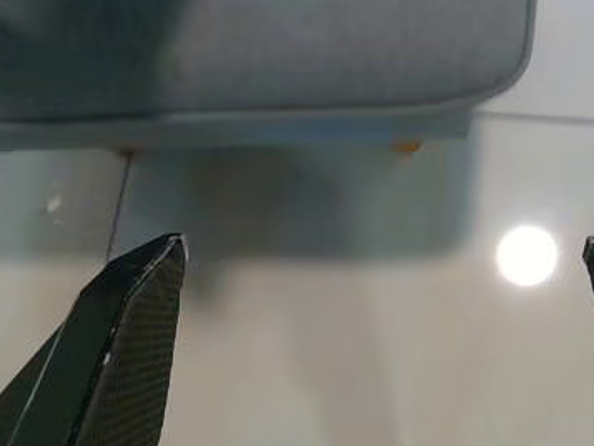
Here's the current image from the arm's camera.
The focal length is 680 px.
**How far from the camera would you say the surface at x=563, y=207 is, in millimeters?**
695 mm

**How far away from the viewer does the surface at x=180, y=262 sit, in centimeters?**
11.3 cm

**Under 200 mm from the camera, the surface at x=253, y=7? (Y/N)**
N

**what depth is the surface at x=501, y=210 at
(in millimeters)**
712 mm

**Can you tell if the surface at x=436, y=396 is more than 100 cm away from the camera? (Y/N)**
N

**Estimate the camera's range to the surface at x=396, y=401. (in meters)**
0.684 m

